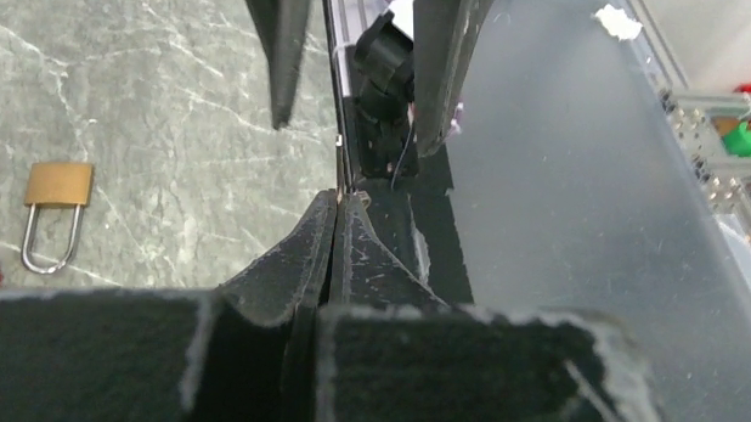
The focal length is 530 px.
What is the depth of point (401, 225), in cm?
59.6
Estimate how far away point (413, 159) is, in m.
0.643
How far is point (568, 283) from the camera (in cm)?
60.6
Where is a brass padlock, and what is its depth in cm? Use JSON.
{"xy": [58, 179], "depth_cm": 52.7}
